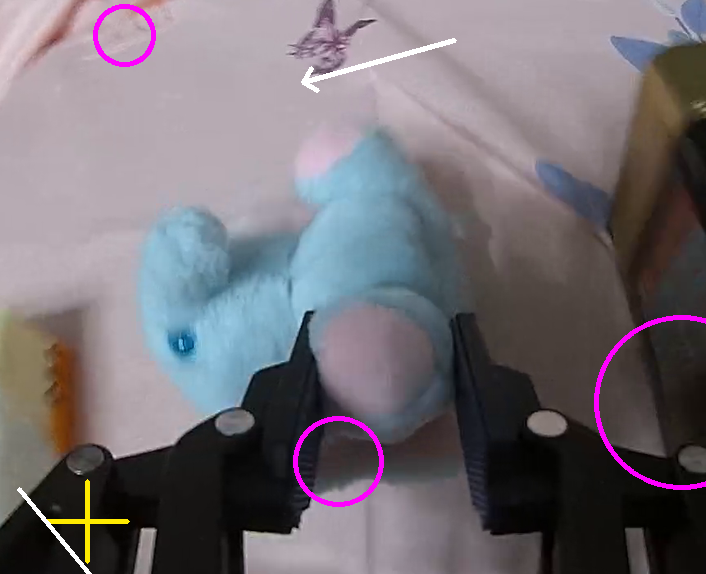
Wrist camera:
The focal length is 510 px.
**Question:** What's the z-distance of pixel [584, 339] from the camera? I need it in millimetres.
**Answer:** 161 mm

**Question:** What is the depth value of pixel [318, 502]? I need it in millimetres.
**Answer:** 161 mm

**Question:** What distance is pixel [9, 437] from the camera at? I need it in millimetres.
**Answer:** 166 mm

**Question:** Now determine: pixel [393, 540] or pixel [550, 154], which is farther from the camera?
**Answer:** pixel [550, 154]

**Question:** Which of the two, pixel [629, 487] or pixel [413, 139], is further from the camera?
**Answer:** pixel [413, 139]

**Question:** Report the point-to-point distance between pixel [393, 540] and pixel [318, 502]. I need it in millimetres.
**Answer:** 28 mm

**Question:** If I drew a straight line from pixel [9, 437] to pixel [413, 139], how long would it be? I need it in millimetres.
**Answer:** 219 mm

